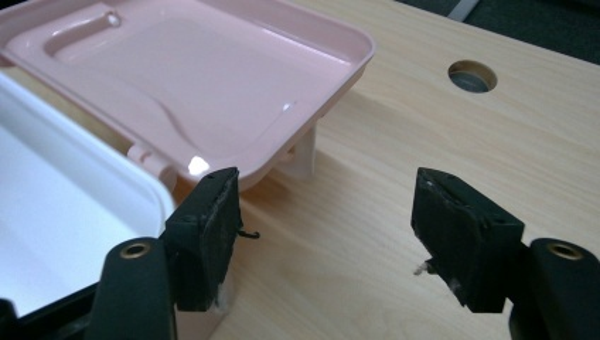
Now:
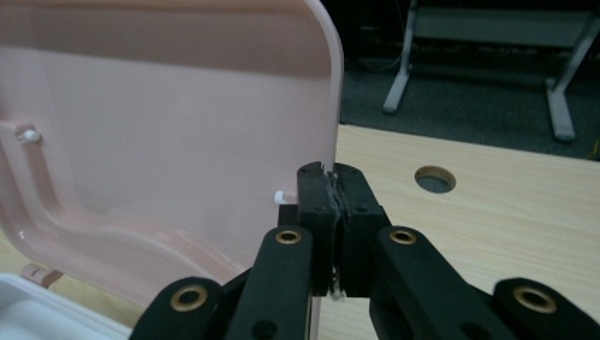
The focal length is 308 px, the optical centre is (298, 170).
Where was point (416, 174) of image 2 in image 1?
[452, 67]
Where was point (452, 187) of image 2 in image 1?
[489, 89]
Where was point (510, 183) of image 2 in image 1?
[564, 98]
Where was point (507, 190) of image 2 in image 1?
[556, 105]
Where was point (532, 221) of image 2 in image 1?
[572, 143]
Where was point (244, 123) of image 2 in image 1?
out of view
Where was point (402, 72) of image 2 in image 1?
out of view
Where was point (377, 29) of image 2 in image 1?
out of view
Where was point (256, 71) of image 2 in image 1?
out of view
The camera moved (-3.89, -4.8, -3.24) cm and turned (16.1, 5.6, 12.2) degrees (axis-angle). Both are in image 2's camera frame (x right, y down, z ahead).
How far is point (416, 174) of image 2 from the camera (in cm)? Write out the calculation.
Match in image 1: (452, 67)
Lens distortion: small
Corrected for the turn = (452, 67) rotated by (-16.1, -5.6, -12.2) degrees = (394, 135)
Disparity in y = 135 - 174 = -39 px
Pixels from centre = 135 - 170 = -35 px
Depth = (focal length · move down - pixels from centre · move ahead) / disparity = (308 · (-4.8) - (-35) · (-3.24)) / (-39) = (-1478.4 - 113.4) / (-39) = -1591.8 / (-39) = 40.8 cm
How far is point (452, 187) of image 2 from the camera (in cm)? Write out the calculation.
Match in image 1: (489, 89)
Lens distortion: small
Corrected for the turn = (489, 89) rotated by (-16.1, -5.6, -12.2) degrees = (432, 147)
Disparity in y = 147 - 187 = -40 px
Pixels from centre = 147 - 170 = -23 px
Depth = (focal length · move down - pixels from centre · move ahead) / disparity = (308 · (-4.8) - (-23) · (-3.24)) / (-40) = (-1478.4 - 74.52) / (-40) = -1552.92 / (-40) = 38.8 cm
